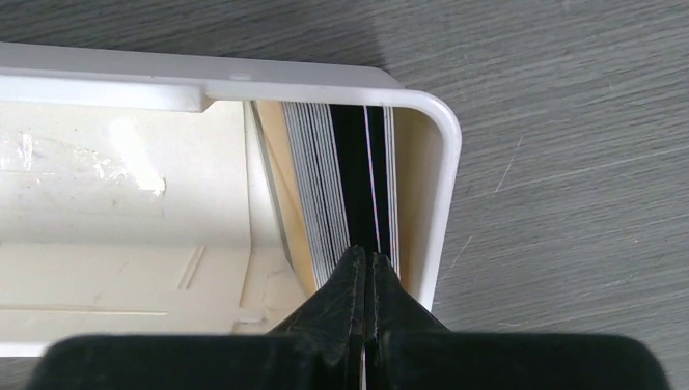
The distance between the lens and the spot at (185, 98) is twelve centimetres.
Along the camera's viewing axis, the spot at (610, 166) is nineteen centimetres out.
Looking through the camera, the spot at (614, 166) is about nineteen centimetres away.
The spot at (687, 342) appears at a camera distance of twenty-five centimetres.
